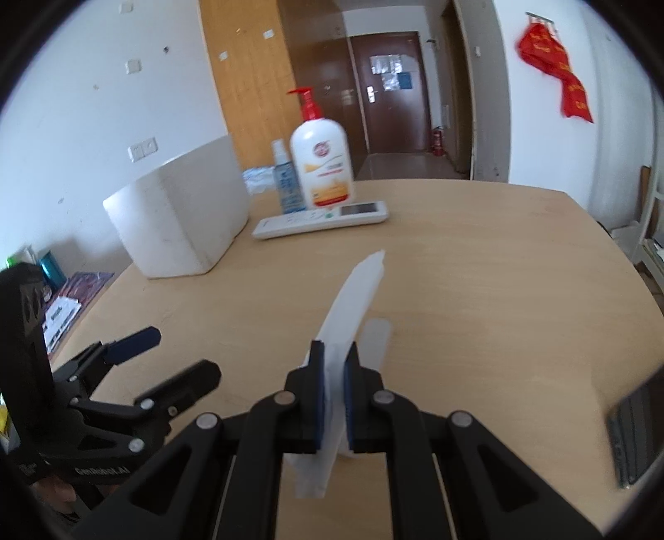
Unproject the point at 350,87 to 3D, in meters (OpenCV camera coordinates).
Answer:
(0.225, -2.487, 2.542)

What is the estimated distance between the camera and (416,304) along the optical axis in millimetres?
214

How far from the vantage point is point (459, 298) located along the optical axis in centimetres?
20.8

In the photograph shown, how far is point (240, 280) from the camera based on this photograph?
292mm

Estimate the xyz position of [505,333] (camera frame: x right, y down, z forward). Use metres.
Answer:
(0.140, 0.041, 0.168)

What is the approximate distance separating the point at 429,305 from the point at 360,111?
12.713 ft

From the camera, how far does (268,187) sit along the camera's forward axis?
1.370 metres

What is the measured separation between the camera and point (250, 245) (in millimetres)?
355

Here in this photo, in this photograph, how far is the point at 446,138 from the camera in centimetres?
284.3

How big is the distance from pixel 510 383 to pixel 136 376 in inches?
13.44

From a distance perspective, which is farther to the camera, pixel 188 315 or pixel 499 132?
pixel 499 132

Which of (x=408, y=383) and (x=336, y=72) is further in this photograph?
(x=336, y=72)

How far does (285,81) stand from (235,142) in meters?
0.593

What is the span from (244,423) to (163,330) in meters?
0.248

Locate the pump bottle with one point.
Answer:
(322, 166)

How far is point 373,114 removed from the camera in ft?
10.539

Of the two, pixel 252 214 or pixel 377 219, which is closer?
pixel 377 219

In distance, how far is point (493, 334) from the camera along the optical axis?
171mm
